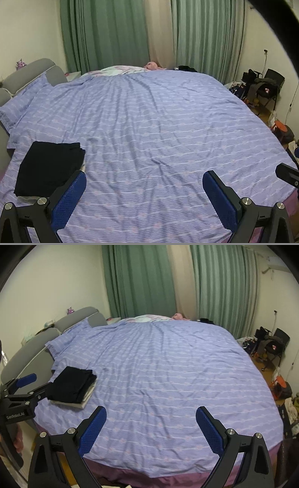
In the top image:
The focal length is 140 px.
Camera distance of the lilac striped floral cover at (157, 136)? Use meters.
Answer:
~0.79m
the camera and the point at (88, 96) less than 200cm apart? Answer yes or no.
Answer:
yes
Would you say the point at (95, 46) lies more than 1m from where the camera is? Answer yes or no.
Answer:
yes
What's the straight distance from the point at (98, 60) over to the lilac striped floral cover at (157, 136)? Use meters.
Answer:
~2.10m
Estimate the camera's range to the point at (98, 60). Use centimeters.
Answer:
~225cm
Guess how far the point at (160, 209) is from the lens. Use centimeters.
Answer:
~44cm
